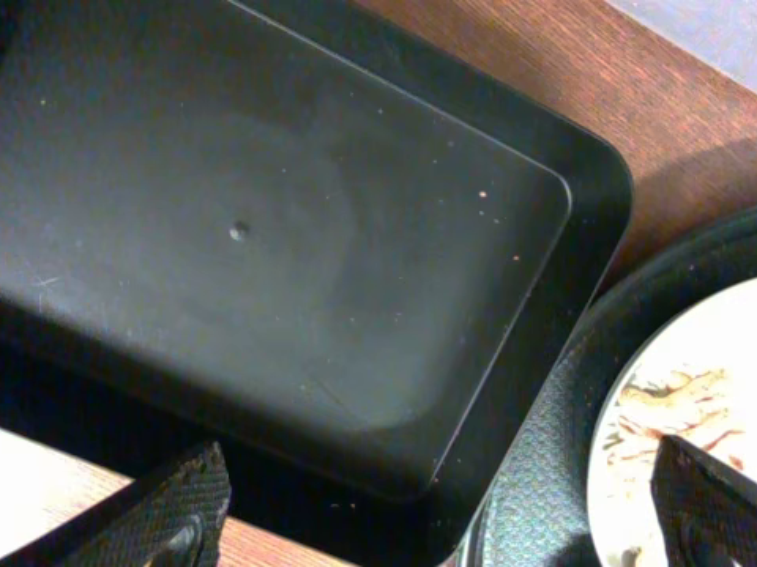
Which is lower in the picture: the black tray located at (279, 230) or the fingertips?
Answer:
the fingertips
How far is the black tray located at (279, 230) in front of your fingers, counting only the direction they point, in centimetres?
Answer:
13.4cm
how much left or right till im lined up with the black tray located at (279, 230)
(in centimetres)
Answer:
6.9cm left
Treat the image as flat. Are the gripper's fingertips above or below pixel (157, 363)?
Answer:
below
